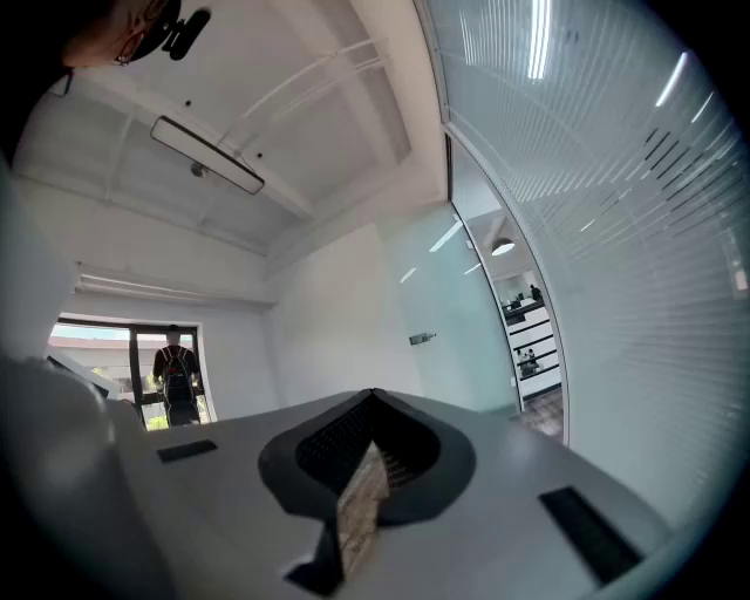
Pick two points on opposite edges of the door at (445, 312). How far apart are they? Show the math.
Physical span ≈ 85.8 cm
Edges: (406, 324), (492, 299)
Apparent span = √((492 - 406)² + (324 - 299)²) = 90 px
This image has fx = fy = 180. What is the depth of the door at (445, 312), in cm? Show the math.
Depth = focal length × physical span / apparent span = 180 × 85.8 / 90 = 171.6 cm
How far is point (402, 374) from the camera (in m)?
1.810
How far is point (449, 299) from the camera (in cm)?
161.1
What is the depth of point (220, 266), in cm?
208.5
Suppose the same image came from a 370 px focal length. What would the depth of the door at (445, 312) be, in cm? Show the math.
Depth = focal length × physical span / apparent span = 370 × 85.8 / 90 = 352.7 cm
